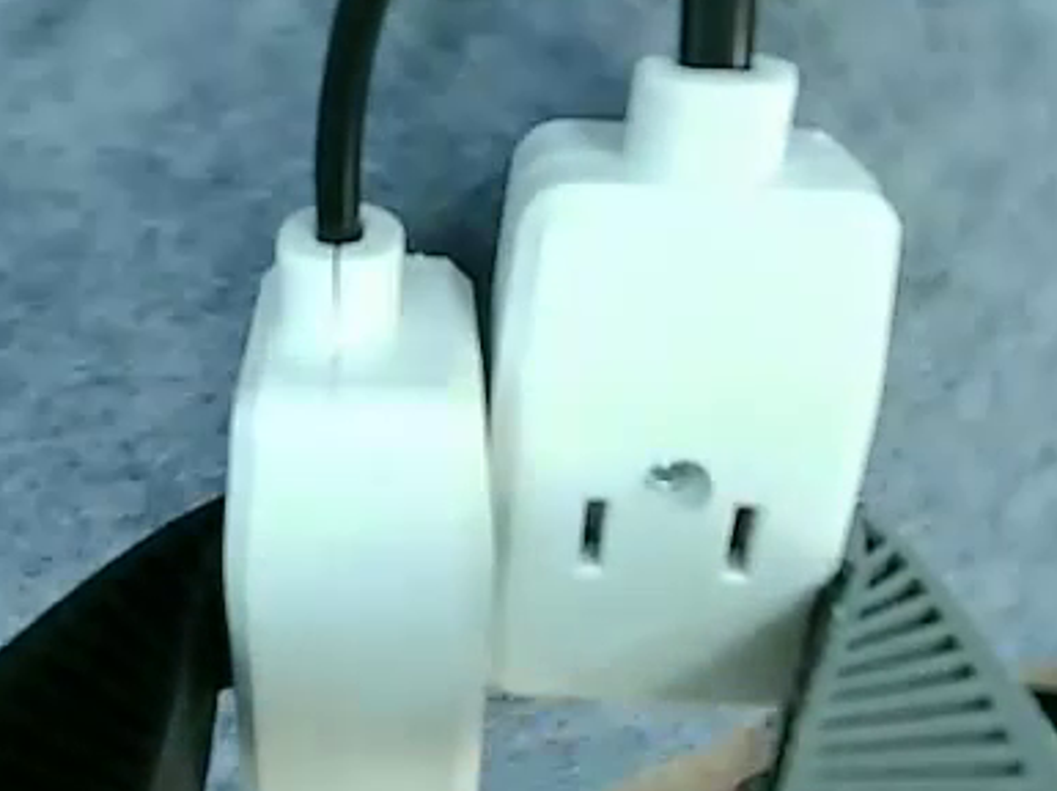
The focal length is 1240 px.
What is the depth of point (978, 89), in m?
0.12
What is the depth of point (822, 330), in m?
0.09
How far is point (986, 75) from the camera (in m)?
0.11
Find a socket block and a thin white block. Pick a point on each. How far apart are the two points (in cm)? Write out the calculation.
Socket block: pixel (695, 413), depth ≈ 9.8 cm
Thin white block: pixel (352, 528), depth ≈ 9.9 cm
Difference across the image ≈ 2.9 cm
Depth difference = 9.9 − 9.8 = 0.1 cm
Total distance = √(difference across the image² + depth difference²) = √(2.9² + 0.1²) = 2.9 cm
